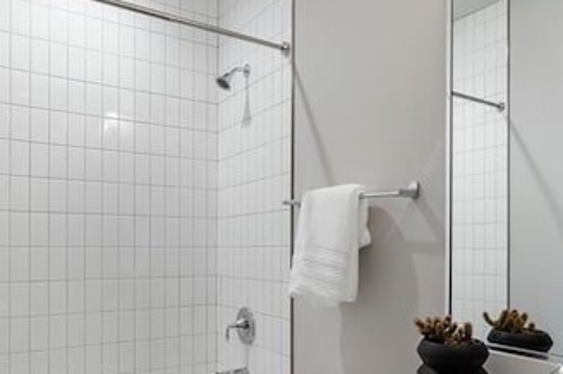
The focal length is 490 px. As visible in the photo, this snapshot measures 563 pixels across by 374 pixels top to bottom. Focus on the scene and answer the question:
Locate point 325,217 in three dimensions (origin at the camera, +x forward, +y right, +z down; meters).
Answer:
(1.59, 0.14, 0.10)

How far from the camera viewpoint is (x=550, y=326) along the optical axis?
1.07 meters

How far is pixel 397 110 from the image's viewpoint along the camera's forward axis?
5.06ft

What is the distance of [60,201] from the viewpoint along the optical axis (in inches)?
87.6

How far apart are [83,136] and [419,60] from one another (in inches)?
60.7

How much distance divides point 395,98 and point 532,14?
17.3 inches

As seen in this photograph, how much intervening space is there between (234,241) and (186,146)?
0.54m

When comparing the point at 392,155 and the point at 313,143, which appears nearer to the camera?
the point at 392,155

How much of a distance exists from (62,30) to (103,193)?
727 mm

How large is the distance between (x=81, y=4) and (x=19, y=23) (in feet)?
0.92

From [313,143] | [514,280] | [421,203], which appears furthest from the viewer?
[313,143]

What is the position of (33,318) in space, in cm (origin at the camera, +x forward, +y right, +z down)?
(211, -106, 57)

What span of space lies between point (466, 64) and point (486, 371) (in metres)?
0.79

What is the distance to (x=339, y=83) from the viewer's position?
182cm

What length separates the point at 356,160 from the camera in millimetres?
1700

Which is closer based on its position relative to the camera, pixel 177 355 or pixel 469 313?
pixel 469 313

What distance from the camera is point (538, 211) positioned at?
44.8 inches

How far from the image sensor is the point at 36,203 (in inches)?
85.6

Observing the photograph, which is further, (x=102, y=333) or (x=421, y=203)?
(x=102, y=333)

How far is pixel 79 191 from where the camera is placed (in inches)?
89.3

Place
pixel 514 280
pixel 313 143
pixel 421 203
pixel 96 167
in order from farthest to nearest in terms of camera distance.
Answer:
pixel 96 167, pixel 313 143, pixel 421 203, pixel 514 280

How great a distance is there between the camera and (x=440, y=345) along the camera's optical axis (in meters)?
1.06

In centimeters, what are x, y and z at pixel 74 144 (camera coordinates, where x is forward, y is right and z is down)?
(228, -91, -17)
